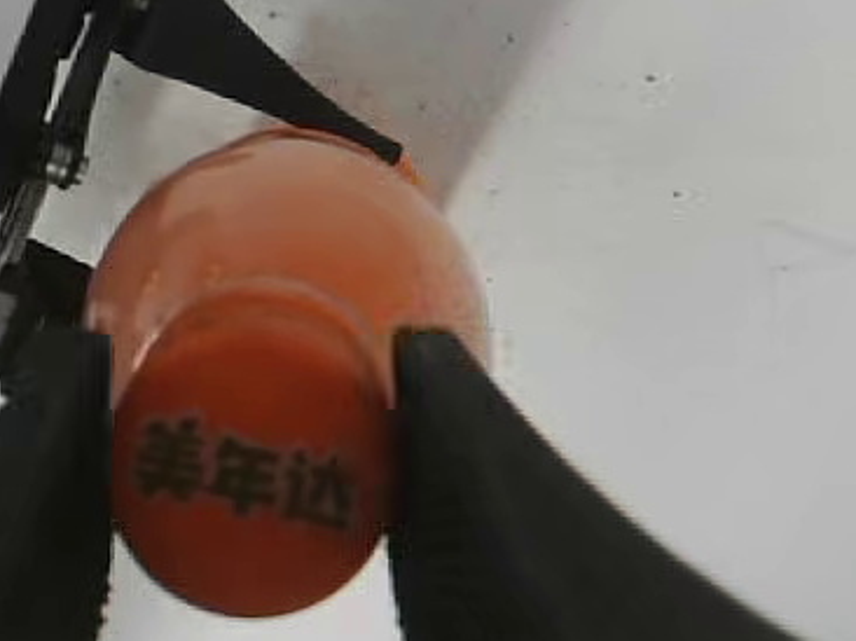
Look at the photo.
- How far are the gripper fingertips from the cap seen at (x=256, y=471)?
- 0.9 cm
